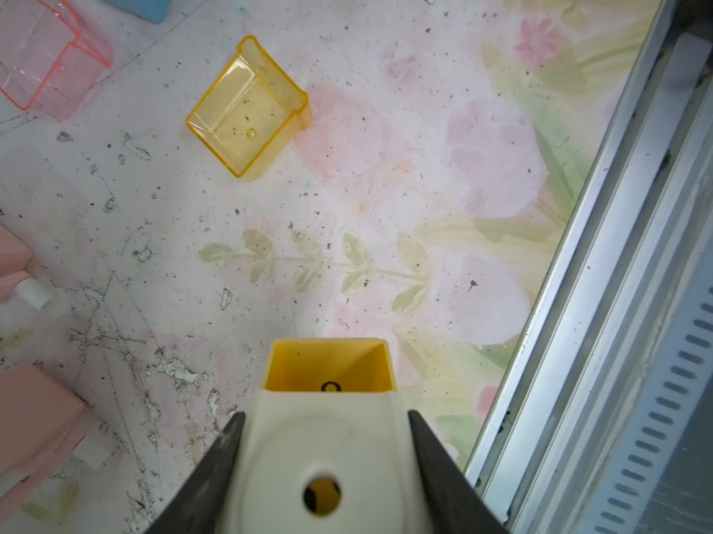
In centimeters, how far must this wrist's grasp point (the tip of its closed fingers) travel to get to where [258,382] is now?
13.4

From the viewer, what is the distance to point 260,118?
0.625 feet

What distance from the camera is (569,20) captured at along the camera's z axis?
0.202 meters

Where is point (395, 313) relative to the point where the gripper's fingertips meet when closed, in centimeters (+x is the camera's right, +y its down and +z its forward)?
(3.6, -1.8, 11.9)

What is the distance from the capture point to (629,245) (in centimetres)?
22.3

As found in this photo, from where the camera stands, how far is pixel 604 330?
229 mm

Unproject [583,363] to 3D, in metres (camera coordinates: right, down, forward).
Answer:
(0.158, 0.063, 0.231)

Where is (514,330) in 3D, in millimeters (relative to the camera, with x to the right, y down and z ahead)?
(109, 41, 224)

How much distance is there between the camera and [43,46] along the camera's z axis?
0.171 meters

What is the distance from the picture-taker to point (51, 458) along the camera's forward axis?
17.1 cm

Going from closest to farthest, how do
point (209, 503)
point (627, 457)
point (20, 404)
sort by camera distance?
point (209, 503)
point (20, 404)
point (627, 457)

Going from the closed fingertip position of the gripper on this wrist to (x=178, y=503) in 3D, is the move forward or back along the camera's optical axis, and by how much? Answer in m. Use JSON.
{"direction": "back", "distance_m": 0.036}

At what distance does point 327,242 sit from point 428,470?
14.8 centimetres

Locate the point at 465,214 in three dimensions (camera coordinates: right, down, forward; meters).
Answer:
(0.073, -0.034, 0.211)

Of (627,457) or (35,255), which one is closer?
(35,255)

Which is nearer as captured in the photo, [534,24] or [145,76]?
[145,76]

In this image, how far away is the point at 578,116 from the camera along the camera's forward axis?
21.0 centimetres

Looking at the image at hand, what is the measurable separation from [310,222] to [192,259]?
8.5 centimetres

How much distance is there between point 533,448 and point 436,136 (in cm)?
22.1

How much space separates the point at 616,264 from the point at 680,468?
147mm

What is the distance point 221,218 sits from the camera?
19.6 cm

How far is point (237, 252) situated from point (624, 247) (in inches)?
10.37

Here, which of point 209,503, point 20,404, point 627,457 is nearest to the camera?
point 209,503

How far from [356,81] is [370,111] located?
0.020m

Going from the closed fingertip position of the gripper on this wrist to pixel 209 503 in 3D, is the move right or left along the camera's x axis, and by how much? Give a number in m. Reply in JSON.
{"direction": "left", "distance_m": 0.022}

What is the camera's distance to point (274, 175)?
7.71 inches
